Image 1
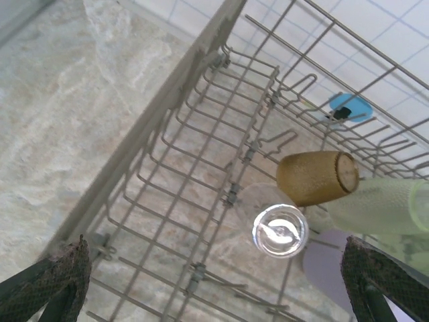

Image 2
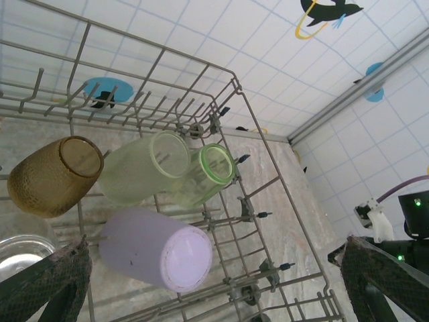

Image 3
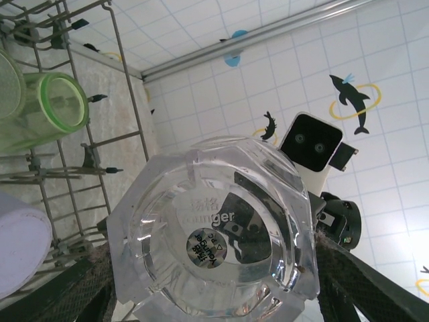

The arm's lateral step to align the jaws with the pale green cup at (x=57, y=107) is 15.9 centimeters to the left.
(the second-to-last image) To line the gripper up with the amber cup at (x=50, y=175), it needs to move 16.0 centimeters to the left.
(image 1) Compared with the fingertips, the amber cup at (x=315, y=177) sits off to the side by 11.8 centimeters to the right.
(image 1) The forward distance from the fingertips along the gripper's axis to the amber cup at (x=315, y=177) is 19.7 centimeters.
